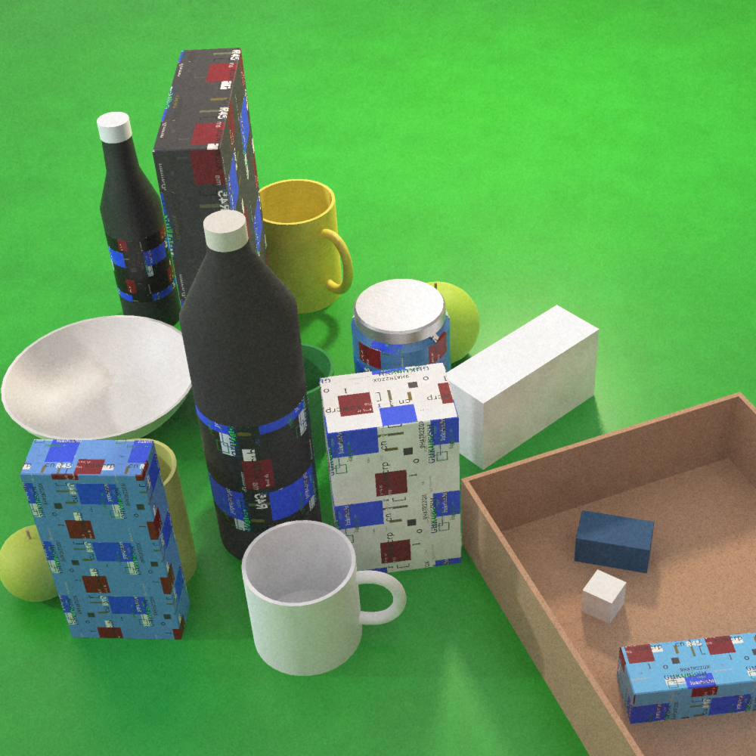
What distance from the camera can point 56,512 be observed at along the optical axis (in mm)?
920

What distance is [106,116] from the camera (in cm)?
119.8

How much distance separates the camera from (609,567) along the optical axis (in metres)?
1.036

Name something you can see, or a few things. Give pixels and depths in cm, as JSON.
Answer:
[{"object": "mug", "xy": [305, 242], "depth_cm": 127.5}, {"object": "cube", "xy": [603, 596], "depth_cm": 98.1}]

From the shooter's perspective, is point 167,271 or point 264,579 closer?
point 264,579

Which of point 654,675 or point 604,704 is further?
point 654,675

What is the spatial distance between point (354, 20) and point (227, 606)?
111.4 cm

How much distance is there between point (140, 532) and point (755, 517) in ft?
1.677

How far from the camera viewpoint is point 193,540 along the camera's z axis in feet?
3.570

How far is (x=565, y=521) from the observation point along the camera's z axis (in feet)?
3.537

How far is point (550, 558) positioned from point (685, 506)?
5.18 inches

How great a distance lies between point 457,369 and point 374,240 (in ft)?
1.142

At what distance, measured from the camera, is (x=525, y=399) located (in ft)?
3.701

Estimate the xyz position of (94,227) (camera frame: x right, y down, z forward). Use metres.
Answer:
(-0.331, -0.176, 1.480)

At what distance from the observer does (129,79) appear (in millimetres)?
1770

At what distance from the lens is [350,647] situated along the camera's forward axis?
3.209ft

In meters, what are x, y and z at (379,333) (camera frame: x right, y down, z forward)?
(0.002, -0.039, 1.091)

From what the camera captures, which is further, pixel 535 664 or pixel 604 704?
pixel 535 664
